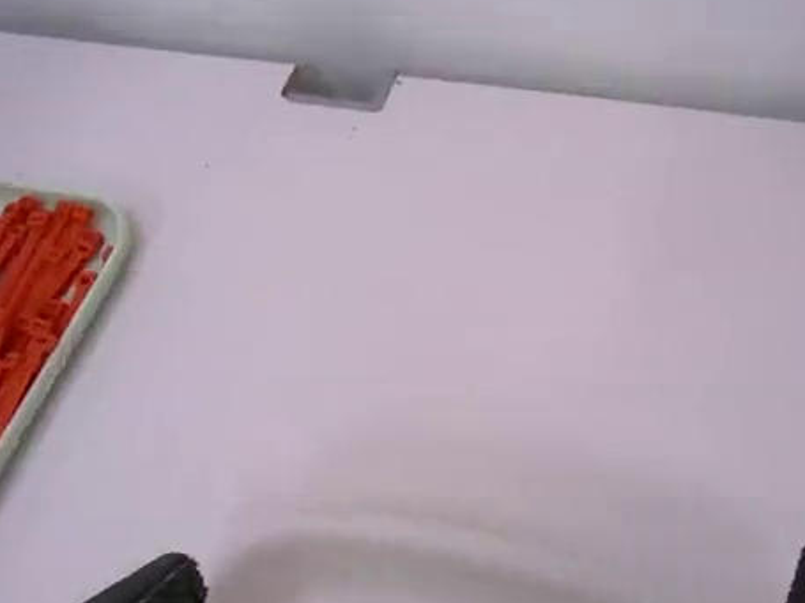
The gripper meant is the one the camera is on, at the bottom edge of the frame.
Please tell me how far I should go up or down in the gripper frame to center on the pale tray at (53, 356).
The up/down move of the end effector in its own frame that lines it up with the pale tray at (53, 356) is 7.3 cm down.

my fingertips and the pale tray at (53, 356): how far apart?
The fingertips are 30.0 cm from the pale tray at (53, 356).

